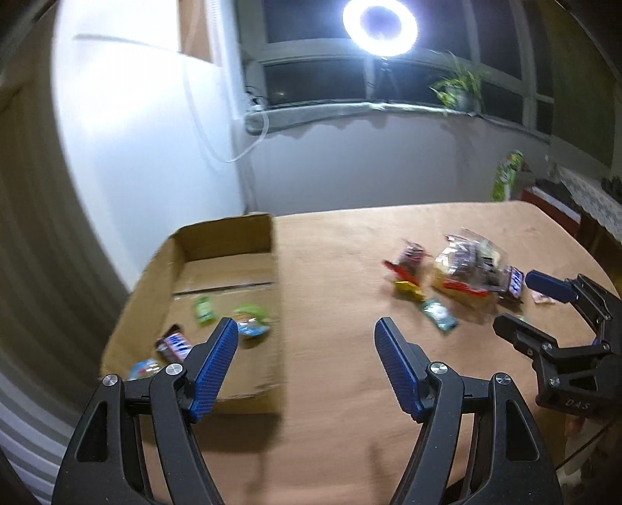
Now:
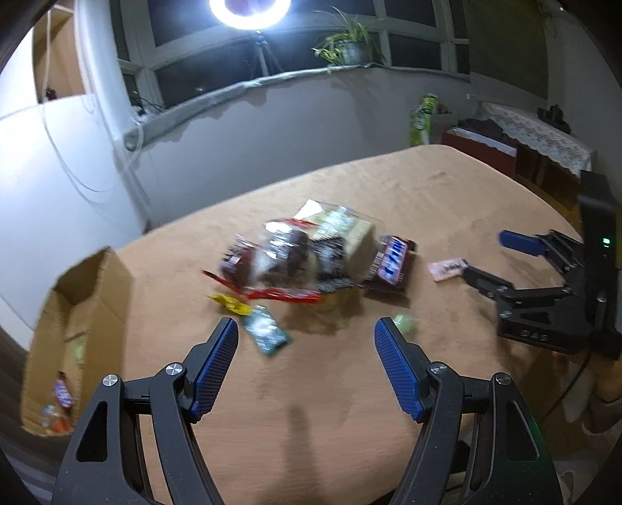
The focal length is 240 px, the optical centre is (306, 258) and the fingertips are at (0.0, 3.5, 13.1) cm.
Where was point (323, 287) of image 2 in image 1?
[487, 288]
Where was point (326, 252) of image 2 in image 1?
[485, 266]
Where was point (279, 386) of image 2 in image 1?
[453, 355]
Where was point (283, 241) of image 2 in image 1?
[466, 250]
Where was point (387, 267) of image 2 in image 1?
[513, 286]
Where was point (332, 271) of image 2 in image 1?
[492, 279]
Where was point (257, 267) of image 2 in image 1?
[444, 265]
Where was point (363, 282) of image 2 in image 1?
[499, 293]
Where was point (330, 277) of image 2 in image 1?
[489, 283]
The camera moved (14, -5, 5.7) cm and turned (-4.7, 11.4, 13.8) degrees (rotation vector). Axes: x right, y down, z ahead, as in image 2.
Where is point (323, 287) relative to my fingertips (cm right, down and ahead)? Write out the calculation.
Match in image 1: (487, 288)
Lens distortion: too large to triangulate
Depth ≈ 18.3 cm
Right of the camera = (x - centre x) * depth / focal length = (323 - 306) * 18.3 / 240 = 1.3 cm
Down from the camera = (y - centre y) * depth / focal length = (287 - 258) * 18.3 / 240 = 2.2 cm
From the fingertips = (right, down, depth) - fingertips = (1.3, 2.2, 18.3) - (0.0, 3.5, 13.1) = (1.3, -1.3, 5.2) cm
If I closed now, would that point be between the fingertips? no
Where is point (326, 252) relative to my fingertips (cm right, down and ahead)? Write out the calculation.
Match in image 1: (485, 266)
Lens distortion: too large to triangulate
Depth ≈ 19.9 cm
Right of the camera = (x - centre x) * depth / focal length = (326 - 306) * 19.9 / 240 = 1.7 cm
Down from the camera = (y - centre y) * depth / focal length = (252 - 258) * 19.9 / 240 = -0.5 cm
From the fingertips = (right, down, depth) - fingertips = (1.7, -0.5, 19.9) - (0.0, 3.5, 13.1) = (1.7, -4.0, 6.8) cm
If I closed now, would that point be between the fingertips? no
